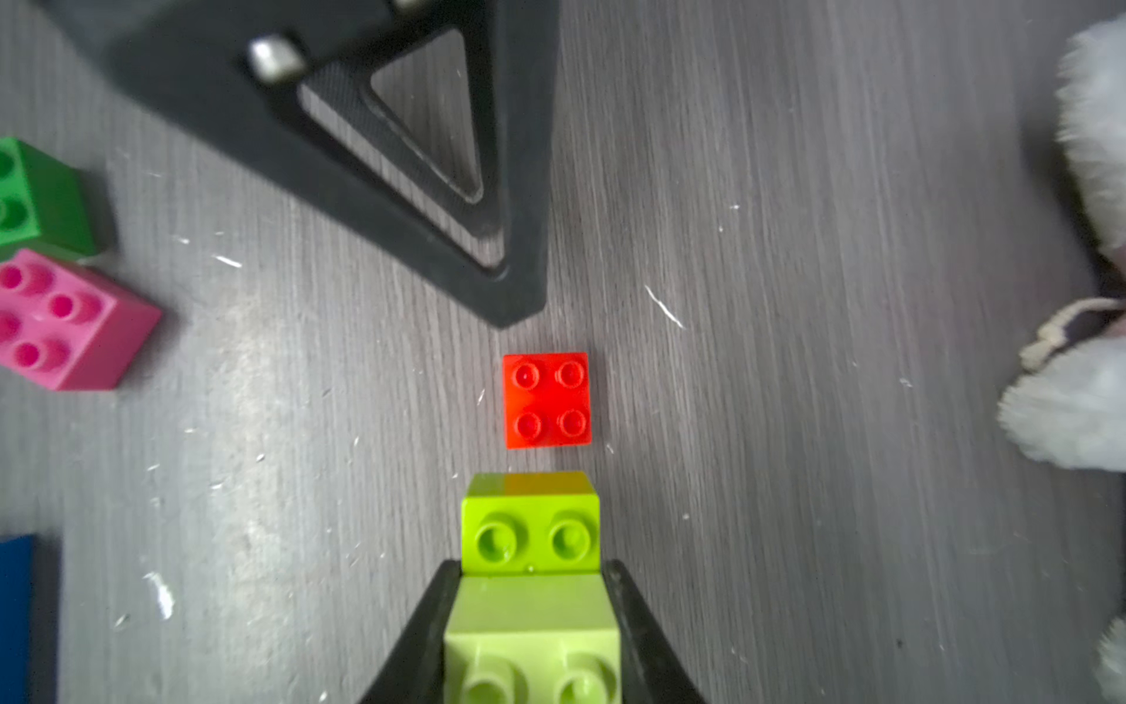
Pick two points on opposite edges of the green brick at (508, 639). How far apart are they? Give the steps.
True size ≈ 3.2 cm
Endpoints: (444, 639), (620, 639)
Size in the image = 620 - 444 = 176 px
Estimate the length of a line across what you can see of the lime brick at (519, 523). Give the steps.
True size ≈ 3.1 cm
Endpoints: (462, 524), (599, 522)
Size in the image = sqrt((599 - 462)^2 + (524 - 522)^2) = 137 px
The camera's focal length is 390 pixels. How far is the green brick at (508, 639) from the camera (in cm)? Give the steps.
Depth = focal length * true size / size in the image = 390 * 3.2 / 176 = 7.1 cm
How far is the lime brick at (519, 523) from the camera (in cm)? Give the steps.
Depth = focal length * true size / size in the image = 390 * 3.1 / 137 = 8.8 cm
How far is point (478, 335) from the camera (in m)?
0.16
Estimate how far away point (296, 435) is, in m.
0.15
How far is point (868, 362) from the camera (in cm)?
18.4
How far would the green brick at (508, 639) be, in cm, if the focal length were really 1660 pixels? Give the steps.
Depth = focal length * true size / size in the image = 1660 * 3.2 / 176 = 30.2 cm
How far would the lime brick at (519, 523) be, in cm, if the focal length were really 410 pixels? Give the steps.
Depth = focal length * true size / size in the image = 410 * 3.1 / 137 = 9.3 cm
